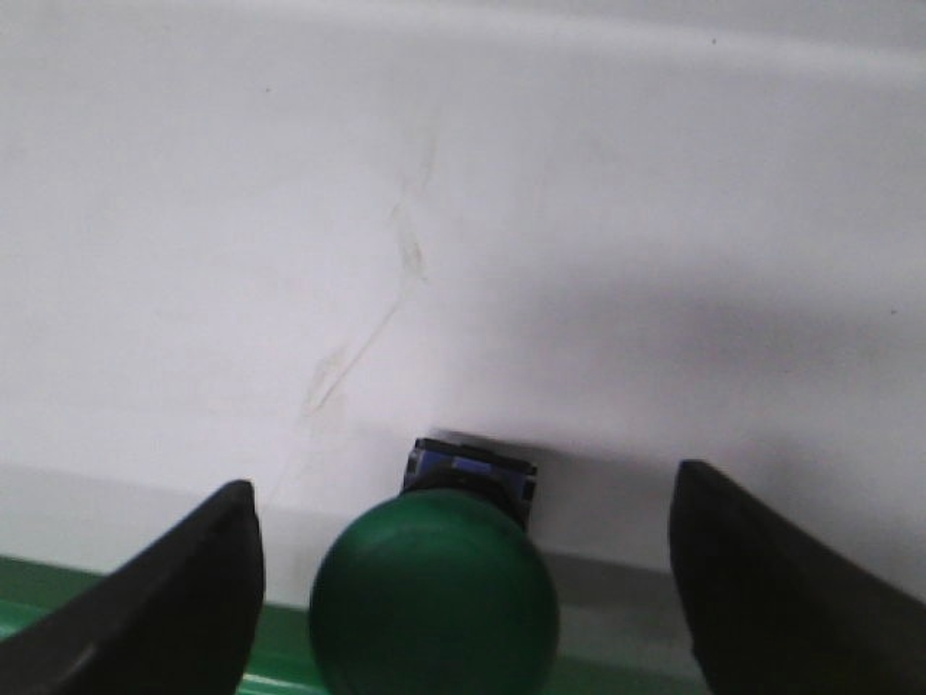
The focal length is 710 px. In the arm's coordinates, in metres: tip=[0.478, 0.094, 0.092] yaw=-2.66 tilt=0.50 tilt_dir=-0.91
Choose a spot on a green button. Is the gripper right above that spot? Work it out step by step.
Green button: pixel (436, 597)
Spot straight below the gripper: (472, 525)
Gap right in the picture ≈ -0.004 m
Gap up in the picture ≈ -0.007 m
Picture right, in the arm's axes = (cos(yaw), sin(yaw)) = (cos(-2.66), sin(-2.66)) = (-0.886, -0.463)
Picture up, in the arm's axes = (-sin(yaw), cos(yaw)) = (0.463, -0.886)
Move = gap right × picture right + gap up × picture up = -0.004 × (-0.886, -0.463) + (-0.007) × (0.463, -0.886) = (0.000, 0.008) m
Target = tip + move = (0.478, 0.094) + (0.000, 0.008) = (0.478, 0.102) m
Length of the move = √(0.000² + 0.008²) = 0.008 m
Lined up (within 0.02 m)? 0.008 < 0.02, so yes
